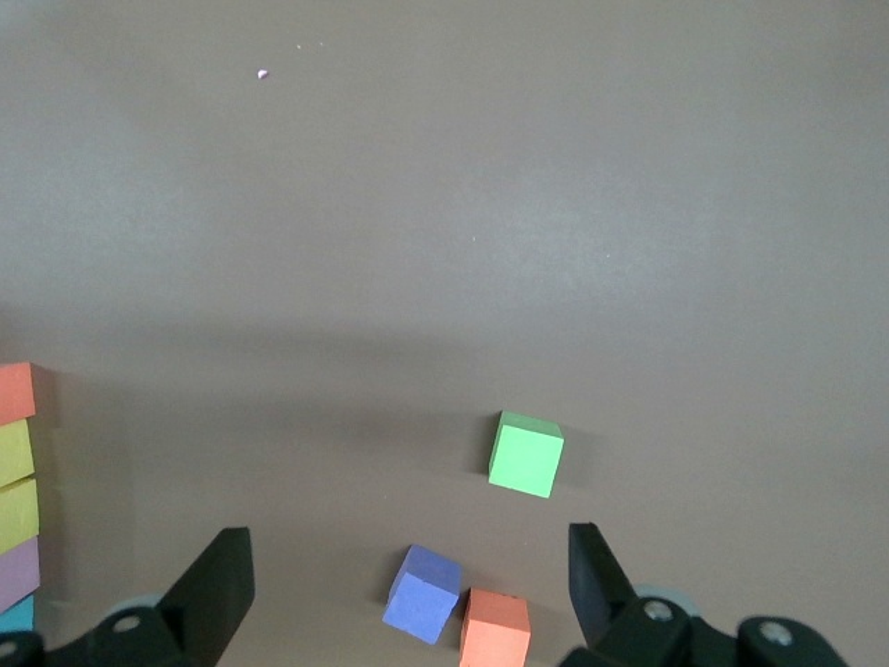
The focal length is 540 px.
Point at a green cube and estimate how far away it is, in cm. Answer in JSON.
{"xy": [529, 443], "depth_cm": 51.0}
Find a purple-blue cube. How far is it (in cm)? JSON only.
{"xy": [424, 594], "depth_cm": 52.7}
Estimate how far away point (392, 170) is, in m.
0.54
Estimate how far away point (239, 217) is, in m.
0.55
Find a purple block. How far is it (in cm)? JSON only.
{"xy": [25, 582], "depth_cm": 58.7}
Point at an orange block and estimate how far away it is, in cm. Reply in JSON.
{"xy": [495, 639], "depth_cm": 53.2}
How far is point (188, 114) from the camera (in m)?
0.55
